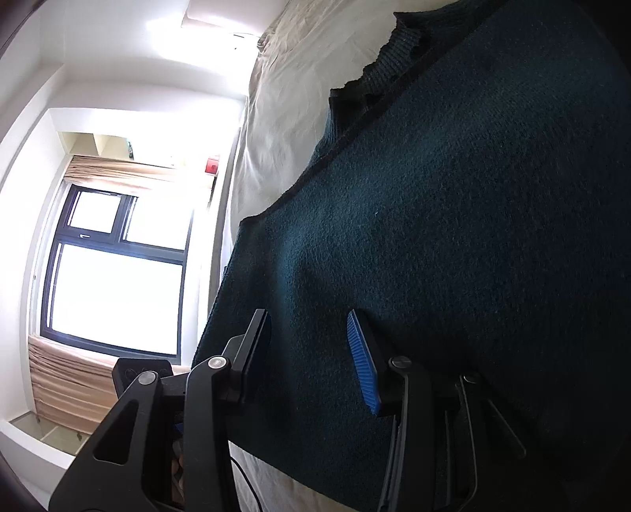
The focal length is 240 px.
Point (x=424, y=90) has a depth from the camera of 9.8 centimetres.
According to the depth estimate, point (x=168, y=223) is 212.3 centimetres from the camera.
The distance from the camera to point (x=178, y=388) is 6.7 centimetres.
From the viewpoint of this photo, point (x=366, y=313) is 11.6 centimetres away.
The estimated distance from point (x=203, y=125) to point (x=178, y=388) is 208.9 centimetres.
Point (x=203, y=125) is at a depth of 163.2 centimetres.
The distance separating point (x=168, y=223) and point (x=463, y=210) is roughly 255.6 centimetres.
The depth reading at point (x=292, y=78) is 30.5 centimetres.
